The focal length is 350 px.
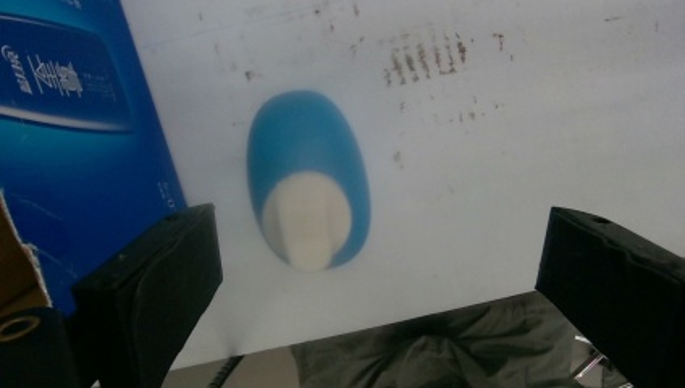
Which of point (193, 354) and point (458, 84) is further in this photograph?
point (193, 354)

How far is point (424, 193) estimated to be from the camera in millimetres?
323

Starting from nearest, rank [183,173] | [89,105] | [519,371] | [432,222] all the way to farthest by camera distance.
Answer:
[89,105] < [183,173] < [432,222] < [519,371]

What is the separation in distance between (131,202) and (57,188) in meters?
0.061

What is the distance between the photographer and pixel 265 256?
1.085 ft

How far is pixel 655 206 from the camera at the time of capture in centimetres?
33.6

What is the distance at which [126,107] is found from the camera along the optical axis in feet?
0.833

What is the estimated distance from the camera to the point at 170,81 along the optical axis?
0.958 feet

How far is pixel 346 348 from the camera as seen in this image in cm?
46.1

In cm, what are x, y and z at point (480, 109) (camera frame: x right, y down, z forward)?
(12.1, -7.5, 30.8)

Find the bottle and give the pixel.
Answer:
(309, 180)

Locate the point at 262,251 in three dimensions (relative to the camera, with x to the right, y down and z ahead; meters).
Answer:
(-0.075, 0.053, 0.329)

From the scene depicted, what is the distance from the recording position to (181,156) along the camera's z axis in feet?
1.004

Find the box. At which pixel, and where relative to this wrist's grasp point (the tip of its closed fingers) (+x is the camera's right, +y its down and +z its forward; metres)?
(76, 133), offset (-0.161, -0.042, 0.085)

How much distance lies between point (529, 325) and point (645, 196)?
0.703 feet

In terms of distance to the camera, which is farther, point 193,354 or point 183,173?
point 193,354

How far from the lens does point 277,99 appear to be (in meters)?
0.299

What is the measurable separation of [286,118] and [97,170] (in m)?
0.145

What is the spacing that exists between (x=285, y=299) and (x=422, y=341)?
24.3 centimetres
